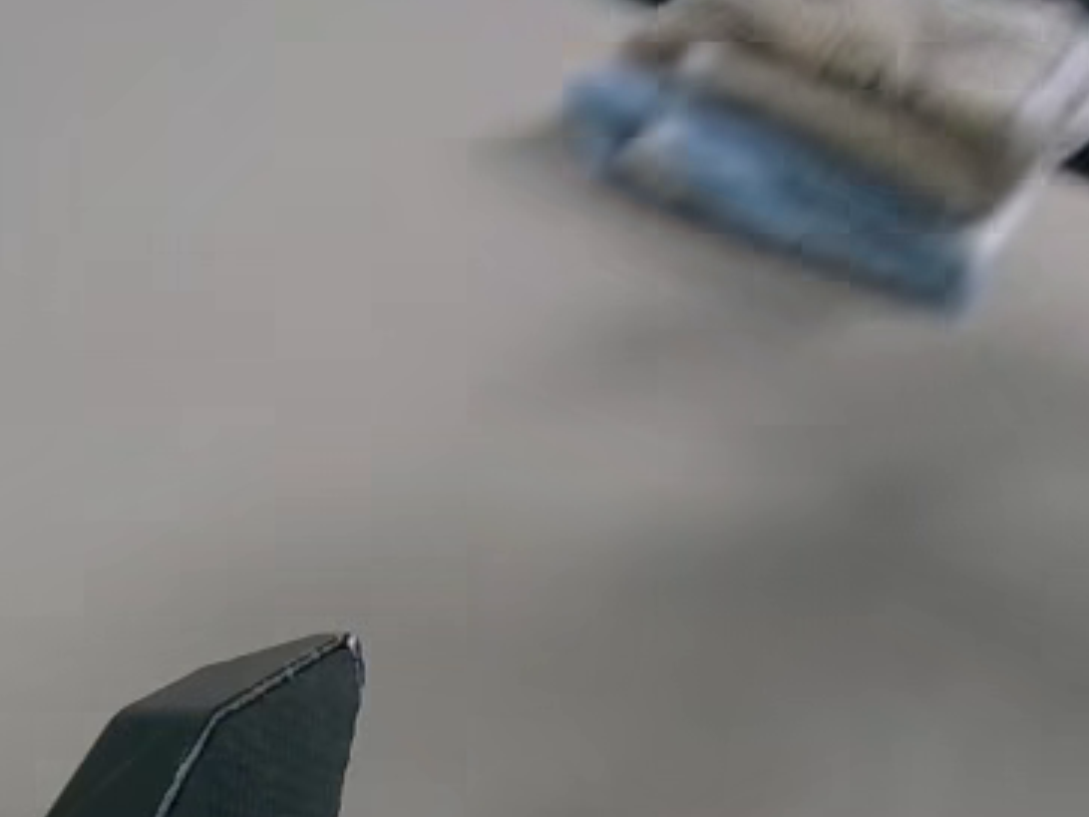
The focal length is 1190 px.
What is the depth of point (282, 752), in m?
0.08
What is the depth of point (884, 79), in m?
0.39
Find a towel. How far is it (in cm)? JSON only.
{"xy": [994, 61], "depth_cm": 40.3}
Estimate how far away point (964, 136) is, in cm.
38.6
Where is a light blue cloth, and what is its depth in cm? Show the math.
Position in the image: (695, 157)
Edges: (565, 98), (971, 274)
Size in pixels = sqrt((971 - 565)**2 + (274 - 98)**2) = 443 px
Real size ~ 16.3 cm
Distance = focal length * real size / size in pixels = 1190 * 16.3 / 443 = 43.8 cm
